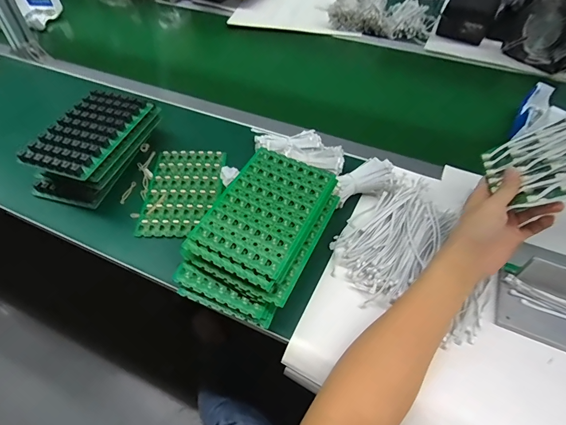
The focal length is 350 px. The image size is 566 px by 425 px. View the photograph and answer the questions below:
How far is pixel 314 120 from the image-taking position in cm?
125.7

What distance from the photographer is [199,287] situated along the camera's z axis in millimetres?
430

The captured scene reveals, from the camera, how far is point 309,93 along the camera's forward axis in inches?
45.55

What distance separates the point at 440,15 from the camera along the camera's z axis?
1.008 m

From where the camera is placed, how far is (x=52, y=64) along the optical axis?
818 mm

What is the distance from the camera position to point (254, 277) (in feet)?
1.335

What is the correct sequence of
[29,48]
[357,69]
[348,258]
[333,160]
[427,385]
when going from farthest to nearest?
1. [357,69]
2. [29,48]
3. [333,160]
4. [348,258]
5. [427,385]

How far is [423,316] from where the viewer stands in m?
0.443

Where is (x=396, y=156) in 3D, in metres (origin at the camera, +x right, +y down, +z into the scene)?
(0.202, -0.101, 0.651)

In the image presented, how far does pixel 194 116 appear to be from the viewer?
2.338 feet

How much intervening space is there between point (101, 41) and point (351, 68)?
3.182 ft

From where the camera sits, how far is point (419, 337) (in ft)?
1.437

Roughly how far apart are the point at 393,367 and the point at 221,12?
102.4cm

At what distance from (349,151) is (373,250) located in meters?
0.231

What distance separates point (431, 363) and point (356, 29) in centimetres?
86.1

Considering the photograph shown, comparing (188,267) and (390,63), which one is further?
(390,63)

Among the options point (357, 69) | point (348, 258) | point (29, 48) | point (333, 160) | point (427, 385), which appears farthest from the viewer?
point (357, 69)

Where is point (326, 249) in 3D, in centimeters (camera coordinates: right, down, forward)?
(6.2, 5.4, 51.7)

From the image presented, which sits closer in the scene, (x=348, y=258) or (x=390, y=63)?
(x=348, y=258)

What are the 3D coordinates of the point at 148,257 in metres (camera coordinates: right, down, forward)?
(-0.194, 0.065, 0.500)

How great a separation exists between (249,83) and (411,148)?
58.0 centimetres

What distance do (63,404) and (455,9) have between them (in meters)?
1.595

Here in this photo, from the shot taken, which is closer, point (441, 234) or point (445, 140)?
point (441, 234)
